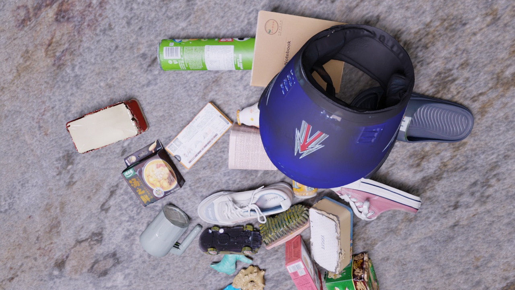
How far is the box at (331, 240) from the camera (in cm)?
84.6
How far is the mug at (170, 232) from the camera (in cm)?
92.9
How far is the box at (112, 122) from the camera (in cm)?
86.3
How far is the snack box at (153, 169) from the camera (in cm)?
90.3
